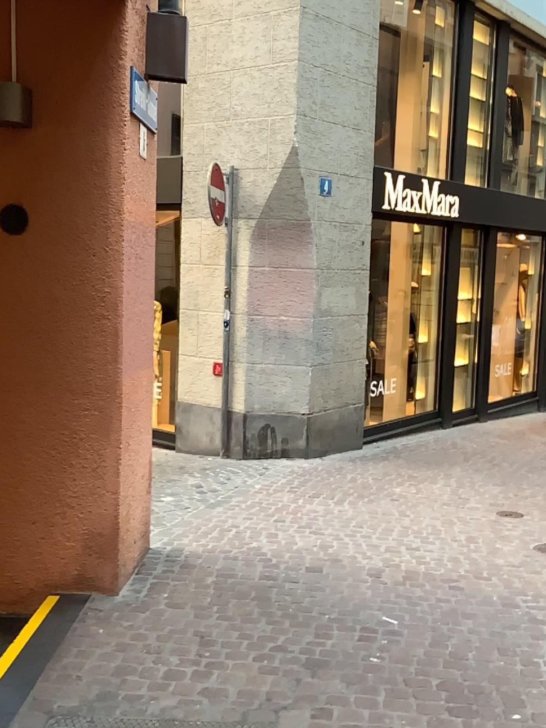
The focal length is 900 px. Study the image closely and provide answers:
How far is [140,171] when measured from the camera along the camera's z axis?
174 inches

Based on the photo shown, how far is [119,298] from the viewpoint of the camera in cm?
436

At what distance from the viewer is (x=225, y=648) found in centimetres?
370

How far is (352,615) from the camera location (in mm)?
4163

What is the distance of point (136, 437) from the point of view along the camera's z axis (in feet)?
15.7

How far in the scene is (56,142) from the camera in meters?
4.05

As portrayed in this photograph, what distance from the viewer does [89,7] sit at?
401cm

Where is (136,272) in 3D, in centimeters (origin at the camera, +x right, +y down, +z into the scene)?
(-69, -46, 458)

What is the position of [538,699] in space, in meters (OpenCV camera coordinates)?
(0.98, 1.23, 3.32)

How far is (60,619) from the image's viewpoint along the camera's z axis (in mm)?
3936

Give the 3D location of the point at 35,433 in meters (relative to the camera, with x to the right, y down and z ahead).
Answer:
(-1.09, 0.32, 4.21)

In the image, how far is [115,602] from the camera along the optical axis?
419cm
